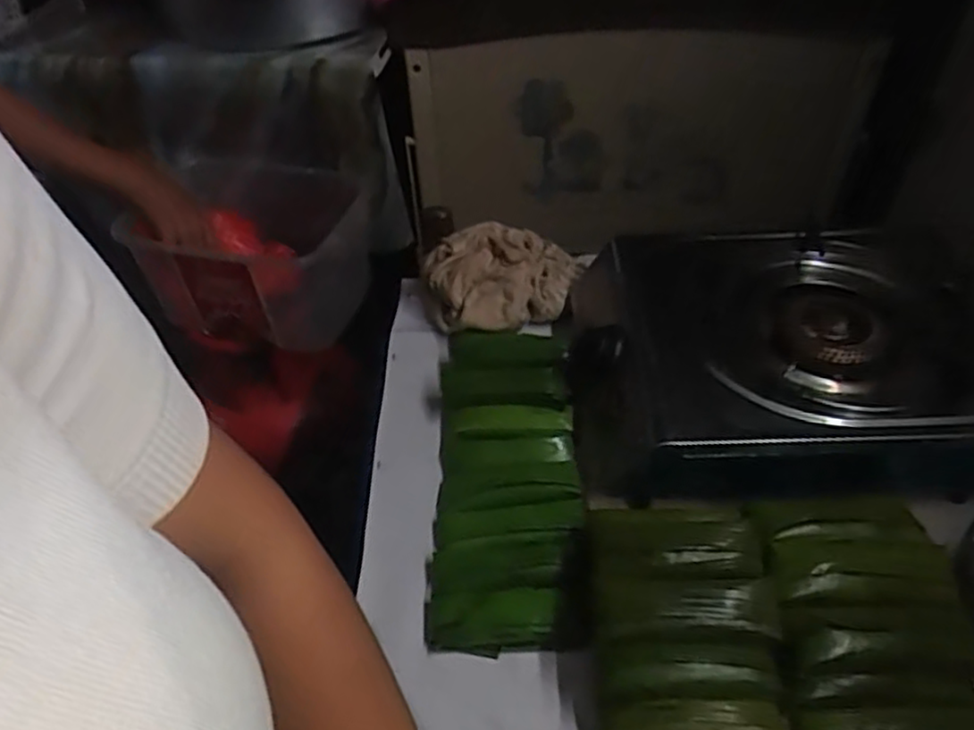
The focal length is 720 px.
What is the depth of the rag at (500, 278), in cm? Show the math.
Opposite edges: (421, 270), (581, 270)
Actual size: about 18.5 cm
Size in pixels = 581 - 421 = 160 px
Depth = focal length * actual size / size in pixels = 720 * 18.5 / 160 = 83.2 cm
